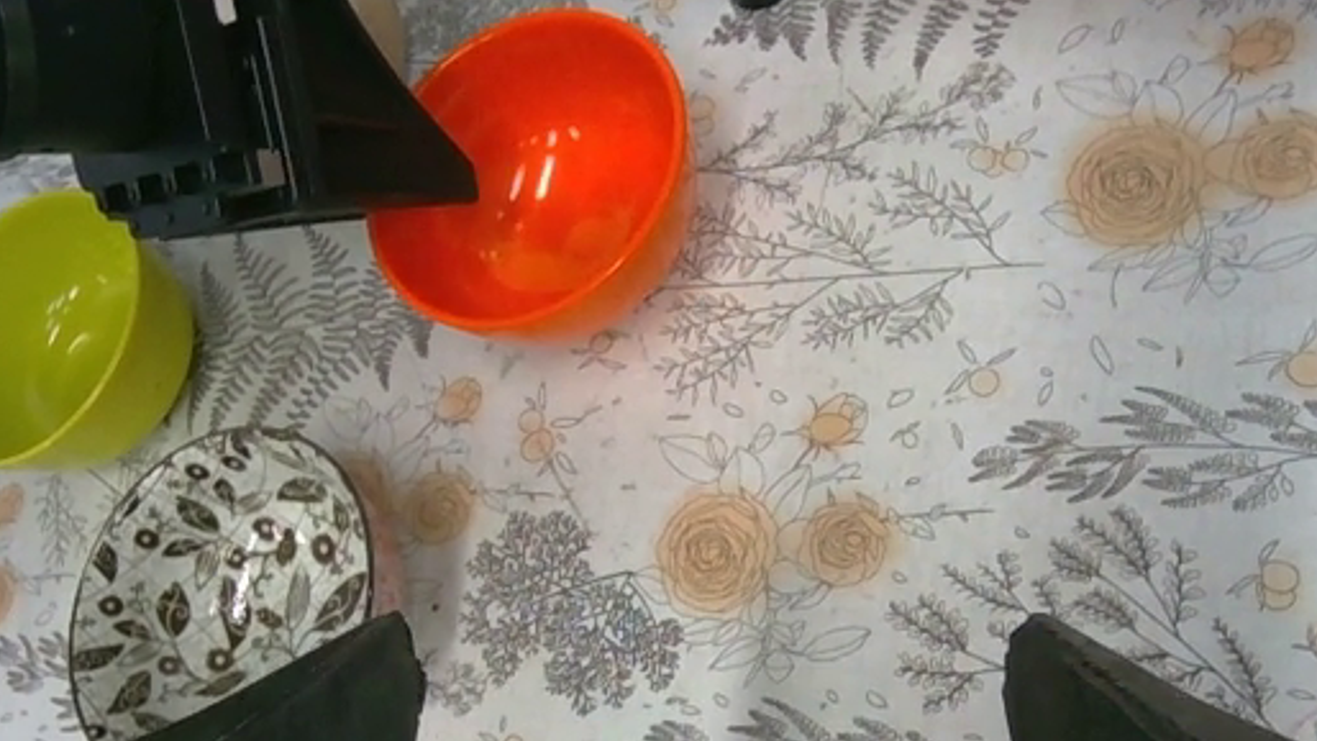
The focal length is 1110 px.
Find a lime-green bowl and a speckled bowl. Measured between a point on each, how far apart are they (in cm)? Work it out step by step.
Lime-green bowl: pixel (52, 347), depth: about 45.6 cm
Speckled bowl: pixel (231, 570), depth: about 39.0 cm
Gap in the image plane: about 13.7 cm
Depth gap = 45.6 - 39.0 = 6.6 cm
Distance = sqrt(gap in the image plane^2 + depth gap^2) = sqrt(13.7^2 + 6.6^2) = 15.2 cm
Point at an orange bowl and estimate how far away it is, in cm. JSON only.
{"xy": [534, 262], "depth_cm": 37.9}
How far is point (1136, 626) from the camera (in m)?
0.304
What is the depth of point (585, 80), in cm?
36.4
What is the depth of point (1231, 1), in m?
0.343
